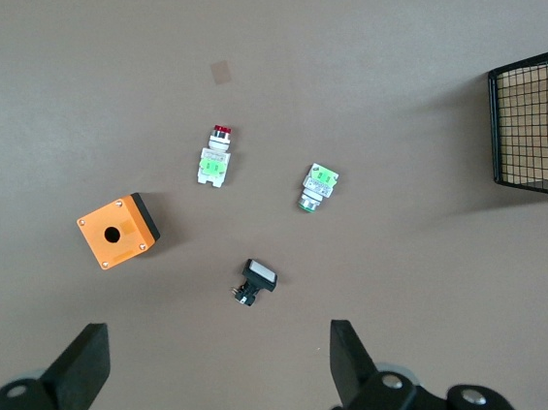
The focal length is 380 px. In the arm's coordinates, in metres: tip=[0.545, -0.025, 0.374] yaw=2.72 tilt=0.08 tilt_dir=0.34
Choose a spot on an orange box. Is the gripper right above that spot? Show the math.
Orange box: pixel (120, 230)
Where the gripper would land: (253, 193)
Offset right in the picture ≈ -0.173 m
Offset up in the picture ≈ -0.035 m
Picture right, in the arm's axes = (cos(yaw), sin(yaw)) = (cos(2.72), sin(2.72)) = (-0.912, 0.409)
Picture up, in the arm's axes = (-sin(yaw), cos(yaw)) = (-0.409, -0.912)
Move = offset right × picture right + offset up × picture up = -0.173 × (-0.912, 0.409) + (-0.035) × (-0.409, -0.912) = (0.172, -0.039) m
New position = tip + move = (0.545, -0.025) + (0.172, -0.039) = (0.717, -0.064) m
Length of the move = √(0.172² + (-0.039)²) = 0.176 m
Lined up (within 0.02 m)? 0.176 ≥ 0.02, so no
